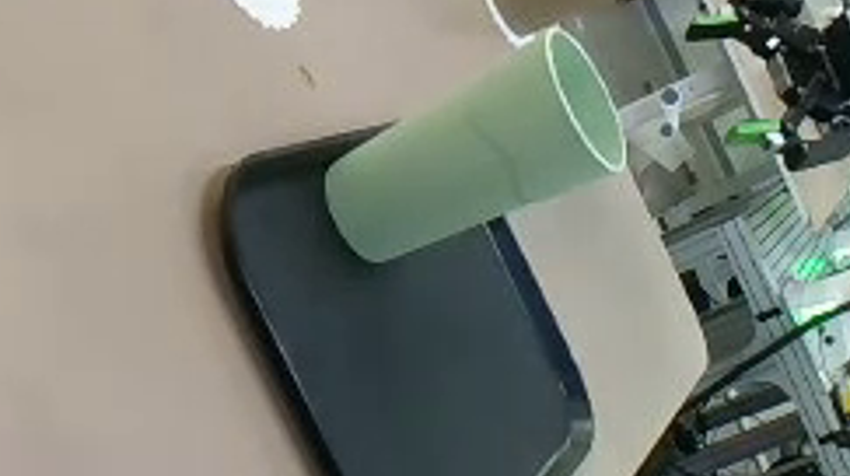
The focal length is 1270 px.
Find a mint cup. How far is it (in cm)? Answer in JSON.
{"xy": [533, 131], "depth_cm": 64.6}
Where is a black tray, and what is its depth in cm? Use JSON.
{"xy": [431, 383], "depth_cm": 73.8}
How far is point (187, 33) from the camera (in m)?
0.639
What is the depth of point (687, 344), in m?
1.244
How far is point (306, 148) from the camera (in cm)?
68.2
